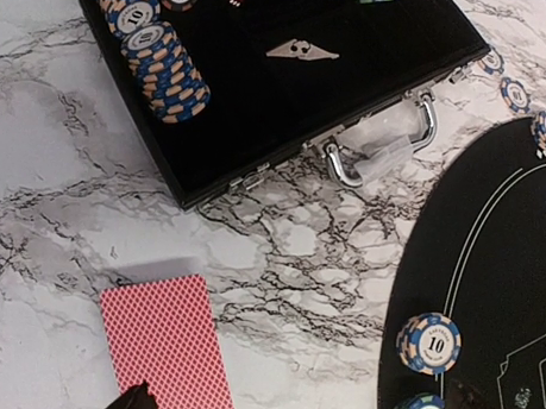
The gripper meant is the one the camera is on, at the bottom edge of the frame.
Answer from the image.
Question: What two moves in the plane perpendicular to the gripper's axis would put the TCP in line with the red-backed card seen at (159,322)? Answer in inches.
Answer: You'd move 3.1 inches left and 2.6 inches down.

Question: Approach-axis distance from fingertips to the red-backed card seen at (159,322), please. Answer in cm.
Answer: Roughly 10.3 centimetres ahead of the tips.

